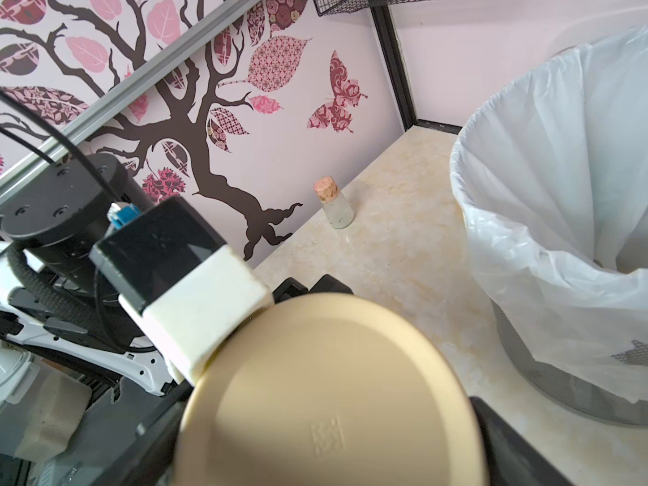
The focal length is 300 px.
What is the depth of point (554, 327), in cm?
20.0
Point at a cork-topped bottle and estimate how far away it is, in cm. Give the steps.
Position in the image: (334, 203)
Endpoints: (320, 179), (347, 226)
Span in the image = sqrt((347 - 320)^2 + (226 - 179)^2) = 54 px
Physical span: about 12.3 cm
Distance from the camera = focal length * physical span / span in the image = 300 * 12.3 / 54 = 68.3 cm
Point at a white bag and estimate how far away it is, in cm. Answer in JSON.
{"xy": [607, 197], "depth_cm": 34.0}
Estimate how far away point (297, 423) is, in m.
0.081
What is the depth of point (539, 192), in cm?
32.0
